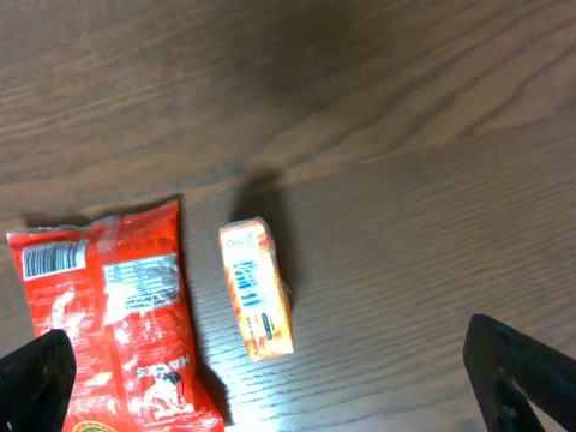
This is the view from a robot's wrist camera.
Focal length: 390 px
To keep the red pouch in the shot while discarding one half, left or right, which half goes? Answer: right
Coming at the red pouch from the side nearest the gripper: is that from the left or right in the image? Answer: right
